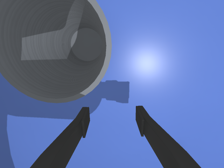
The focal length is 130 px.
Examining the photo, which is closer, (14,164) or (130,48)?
(130,48)

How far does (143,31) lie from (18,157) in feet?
0.953

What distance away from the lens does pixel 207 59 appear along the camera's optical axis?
18.6cm

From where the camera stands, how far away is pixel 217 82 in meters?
0.195

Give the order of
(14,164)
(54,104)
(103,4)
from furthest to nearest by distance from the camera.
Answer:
(14,164), (54,104), (103,4)

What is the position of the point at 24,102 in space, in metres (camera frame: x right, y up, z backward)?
(-0.134, -0.029, -0.206)

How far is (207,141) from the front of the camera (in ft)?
0.734

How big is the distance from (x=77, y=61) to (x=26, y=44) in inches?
2.83

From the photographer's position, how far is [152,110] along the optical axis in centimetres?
20.8

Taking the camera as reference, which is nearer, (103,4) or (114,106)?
(103,4)

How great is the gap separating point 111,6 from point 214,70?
0.167 meters

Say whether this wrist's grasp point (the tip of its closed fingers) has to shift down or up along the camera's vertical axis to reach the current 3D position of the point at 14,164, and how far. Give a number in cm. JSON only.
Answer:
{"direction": "down", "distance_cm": 10.7}

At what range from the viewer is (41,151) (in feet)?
0.761

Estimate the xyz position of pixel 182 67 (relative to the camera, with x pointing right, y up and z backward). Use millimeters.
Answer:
(99, 24, -189)

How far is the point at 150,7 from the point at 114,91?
4.67 inches

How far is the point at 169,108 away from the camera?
0.207m

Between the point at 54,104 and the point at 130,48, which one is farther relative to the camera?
the point at 54,104

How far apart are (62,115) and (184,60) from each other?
0.199 metres

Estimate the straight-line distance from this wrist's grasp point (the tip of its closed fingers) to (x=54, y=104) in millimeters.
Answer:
100

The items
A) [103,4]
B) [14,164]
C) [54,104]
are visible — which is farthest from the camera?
[14,164]

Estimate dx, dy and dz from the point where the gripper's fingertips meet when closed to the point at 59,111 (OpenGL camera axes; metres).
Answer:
(-0.084, -0.008, -0.048)

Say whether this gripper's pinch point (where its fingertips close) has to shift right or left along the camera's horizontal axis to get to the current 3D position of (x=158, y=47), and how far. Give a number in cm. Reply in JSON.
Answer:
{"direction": "right", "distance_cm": 6.2}

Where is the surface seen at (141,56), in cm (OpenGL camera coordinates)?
(4.1, 3.8, -18.5)

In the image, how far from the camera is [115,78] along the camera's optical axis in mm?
194

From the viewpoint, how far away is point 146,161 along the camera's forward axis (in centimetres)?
23.6

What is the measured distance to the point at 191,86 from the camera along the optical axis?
0.197 metres

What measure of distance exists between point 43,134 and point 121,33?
0.200m
